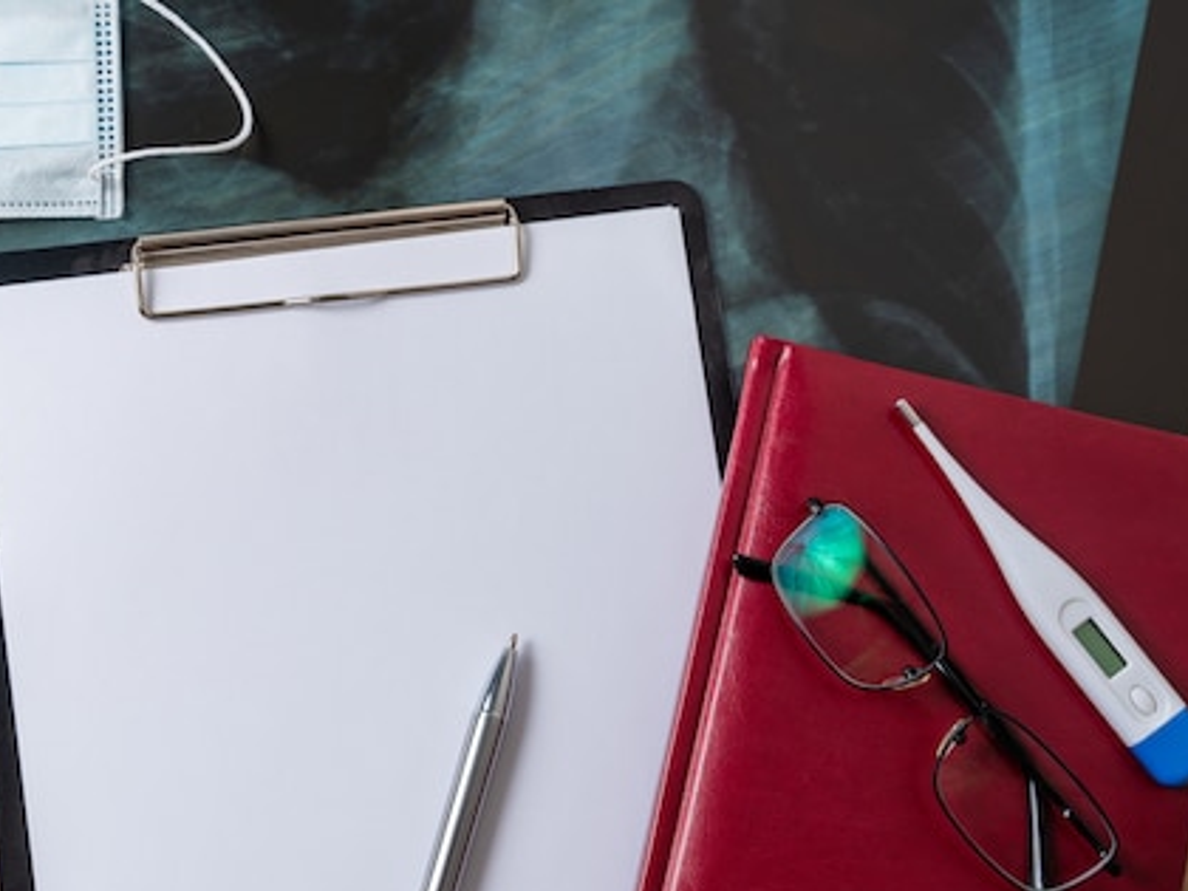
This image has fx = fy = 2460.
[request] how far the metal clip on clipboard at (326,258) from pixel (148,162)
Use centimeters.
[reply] About 6.0 centimeters
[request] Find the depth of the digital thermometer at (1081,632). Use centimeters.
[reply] About 65.5 centimeters
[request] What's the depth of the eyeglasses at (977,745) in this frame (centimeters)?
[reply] About 65.6 centimeters
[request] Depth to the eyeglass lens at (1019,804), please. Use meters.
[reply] About 0.655 meters
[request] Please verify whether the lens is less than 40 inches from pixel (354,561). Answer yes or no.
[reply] Yes
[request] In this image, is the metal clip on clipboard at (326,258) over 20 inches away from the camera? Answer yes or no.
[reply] Yes
